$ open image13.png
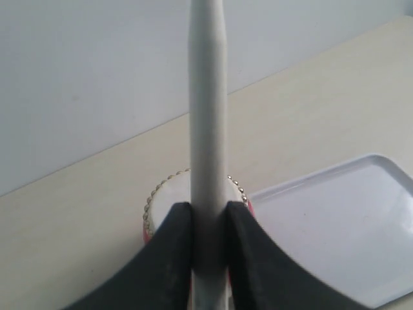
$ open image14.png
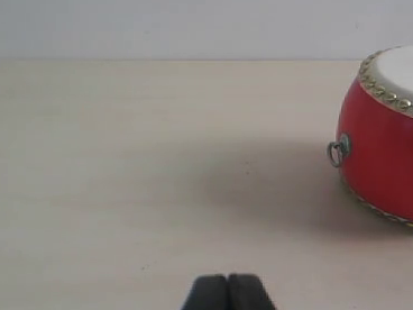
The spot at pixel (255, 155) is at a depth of 485 millimetres.
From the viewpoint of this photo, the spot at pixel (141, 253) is 374 millimetres away.
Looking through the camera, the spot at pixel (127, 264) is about 365 millimetres away.
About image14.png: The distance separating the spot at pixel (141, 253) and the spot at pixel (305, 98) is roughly 290 millimetres.
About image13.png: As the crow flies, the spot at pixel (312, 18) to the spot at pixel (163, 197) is 552 millimetres.
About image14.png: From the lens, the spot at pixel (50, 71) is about 628 millimetres away.
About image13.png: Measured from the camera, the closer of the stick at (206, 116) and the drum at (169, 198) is the stick.
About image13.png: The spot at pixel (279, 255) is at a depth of 80 millimetres.
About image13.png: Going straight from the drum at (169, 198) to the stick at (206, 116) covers 280 millimetres.
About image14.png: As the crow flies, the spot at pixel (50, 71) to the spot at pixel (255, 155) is 276 millimetres.
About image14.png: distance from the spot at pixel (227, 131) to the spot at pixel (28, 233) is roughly 211 millimetres
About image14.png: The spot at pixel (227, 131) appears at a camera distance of 524 millimetres.
